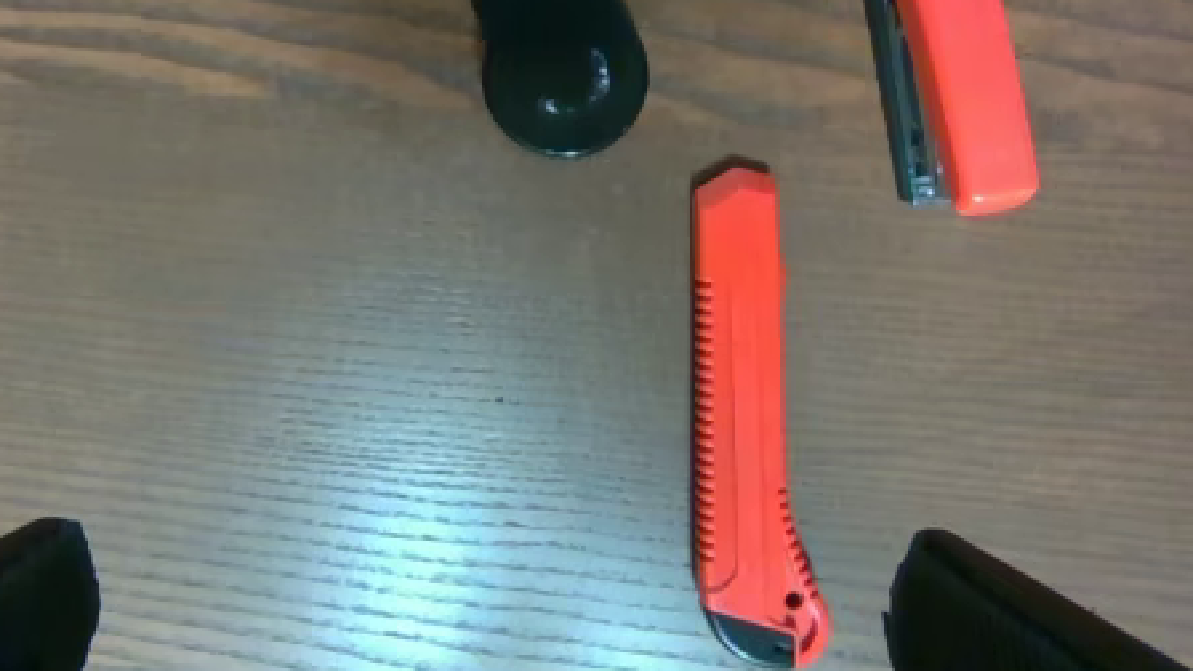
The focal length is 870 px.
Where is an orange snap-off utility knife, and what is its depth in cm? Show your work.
Pixel: (762, 600)
Edge pixels: (711, 179), (771, 663)
Apparent span = sqrt((771 - 711)^2 + (663 - 179)^2) = 488 px
Actual span ≈ 14.4 cm
Depth = focal length * actual span / apparent span = 870 * 14.4 / 488 = 25.7 cm
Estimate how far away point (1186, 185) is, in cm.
25.7
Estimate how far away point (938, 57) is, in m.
0.219
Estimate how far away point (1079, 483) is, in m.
0.265
